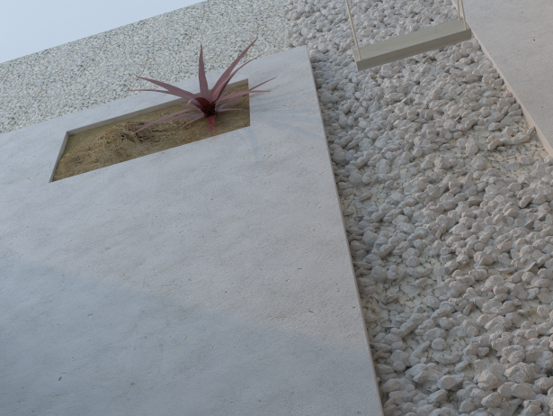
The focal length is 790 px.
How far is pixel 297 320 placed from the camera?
2.54 meters

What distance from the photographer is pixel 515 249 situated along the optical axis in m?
2.67

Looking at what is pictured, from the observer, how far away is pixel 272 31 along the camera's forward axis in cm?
503

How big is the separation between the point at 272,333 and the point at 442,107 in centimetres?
157

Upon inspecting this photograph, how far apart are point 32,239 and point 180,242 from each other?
77cm

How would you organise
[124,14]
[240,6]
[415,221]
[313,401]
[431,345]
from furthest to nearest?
[124,14] → [240,6] → [415,221] → [431,345] → [313,401]

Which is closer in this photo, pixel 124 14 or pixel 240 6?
pixel 240 6

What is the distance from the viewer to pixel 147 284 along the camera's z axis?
2942 mm

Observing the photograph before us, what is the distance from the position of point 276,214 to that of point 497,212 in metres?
0.83

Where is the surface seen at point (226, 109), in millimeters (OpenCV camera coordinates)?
(-245, -475, 3976)

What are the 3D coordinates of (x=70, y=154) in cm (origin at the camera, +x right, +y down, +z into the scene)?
(-104, -26, 409)

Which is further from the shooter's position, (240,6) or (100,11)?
(100,11)

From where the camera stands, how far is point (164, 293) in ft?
9.42

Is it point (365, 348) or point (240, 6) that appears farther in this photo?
point (240, 6)

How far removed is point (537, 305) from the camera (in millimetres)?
2442

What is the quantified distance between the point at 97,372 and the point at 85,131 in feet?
6.67

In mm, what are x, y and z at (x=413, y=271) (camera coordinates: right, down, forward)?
(469, 217, 2705)

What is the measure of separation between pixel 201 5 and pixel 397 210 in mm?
3317

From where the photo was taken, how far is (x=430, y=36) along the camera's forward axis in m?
3.23

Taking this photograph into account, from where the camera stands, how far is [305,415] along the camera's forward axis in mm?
2182

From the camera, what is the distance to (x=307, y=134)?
3.56 metres

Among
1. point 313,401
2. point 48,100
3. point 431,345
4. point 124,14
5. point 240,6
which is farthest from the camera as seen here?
point 124,14

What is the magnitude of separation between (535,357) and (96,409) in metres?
1.34
